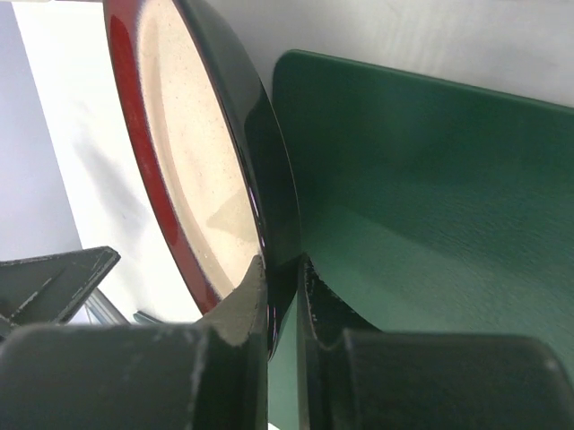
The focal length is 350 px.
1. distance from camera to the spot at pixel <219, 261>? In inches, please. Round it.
9 in.
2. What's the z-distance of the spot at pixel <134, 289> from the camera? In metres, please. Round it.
0.44 m.
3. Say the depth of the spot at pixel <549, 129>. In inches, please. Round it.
4 in.
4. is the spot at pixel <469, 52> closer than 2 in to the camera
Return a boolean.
False
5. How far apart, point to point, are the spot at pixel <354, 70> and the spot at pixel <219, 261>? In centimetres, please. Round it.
15 cm.
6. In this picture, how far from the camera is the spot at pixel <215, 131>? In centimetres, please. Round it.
18 cm.
